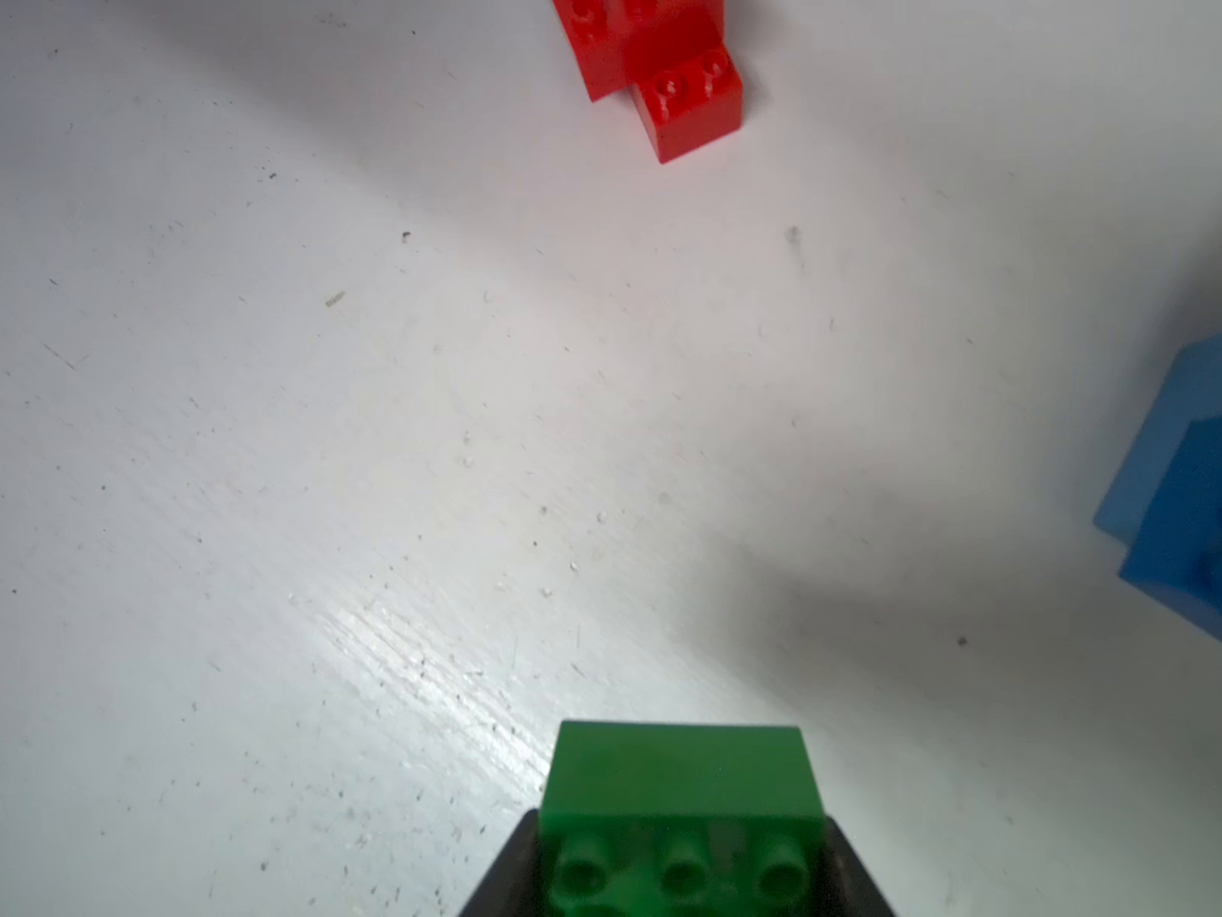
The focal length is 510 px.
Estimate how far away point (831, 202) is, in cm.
15.9
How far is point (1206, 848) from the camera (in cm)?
15.6
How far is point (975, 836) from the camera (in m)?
0.160
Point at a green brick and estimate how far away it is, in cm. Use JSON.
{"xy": [680, 813], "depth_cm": 7.2}
